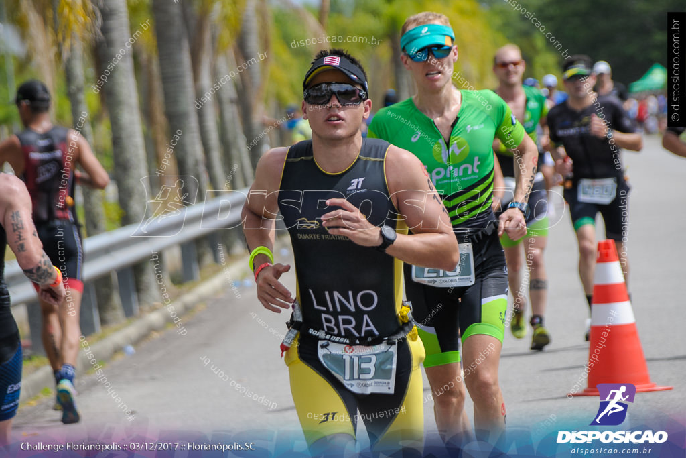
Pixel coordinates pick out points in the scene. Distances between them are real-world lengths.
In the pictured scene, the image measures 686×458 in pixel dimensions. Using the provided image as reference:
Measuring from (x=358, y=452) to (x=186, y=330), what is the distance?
11578mm

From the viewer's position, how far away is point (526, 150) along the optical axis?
10.5 meters

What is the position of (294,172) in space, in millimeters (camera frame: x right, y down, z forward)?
(-202, -237, 7547)

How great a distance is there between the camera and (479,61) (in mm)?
77562

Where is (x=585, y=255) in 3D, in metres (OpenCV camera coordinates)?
(2.07, 0.23, 15.48)

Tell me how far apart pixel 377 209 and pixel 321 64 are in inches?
25.3

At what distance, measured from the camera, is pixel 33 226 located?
8477 mm

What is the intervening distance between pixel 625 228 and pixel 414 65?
20.8 ft

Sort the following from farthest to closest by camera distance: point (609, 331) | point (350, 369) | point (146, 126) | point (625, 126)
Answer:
point (146, 126) > point (625, 126) > point (609, 331) > point (350, 369)

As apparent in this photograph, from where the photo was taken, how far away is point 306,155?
757 cm

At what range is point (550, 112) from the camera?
16.6 meters

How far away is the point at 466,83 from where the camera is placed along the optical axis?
17.4 meters

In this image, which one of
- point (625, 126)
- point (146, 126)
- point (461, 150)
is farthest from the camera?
point (146, 126)

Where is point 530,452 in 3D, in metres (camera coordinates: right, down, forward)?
(0.83, 0.99, 8.05)

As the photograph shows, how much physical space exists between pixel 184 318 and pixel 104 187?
219 inches

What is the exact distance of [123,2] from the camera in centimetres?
2036

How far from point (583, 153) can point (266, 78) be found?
1160cm

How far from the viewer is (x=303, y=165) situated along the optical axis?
753 cm

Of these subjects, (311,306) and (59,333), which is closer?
(311,306)

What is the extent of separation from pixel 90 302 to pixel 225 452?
28.0 feet

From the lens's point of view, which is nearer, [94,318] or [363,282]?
[363,282]

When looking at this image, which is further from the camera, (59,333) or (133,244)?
(133,244)

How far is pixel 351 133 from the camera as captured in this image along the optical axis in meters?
7.34
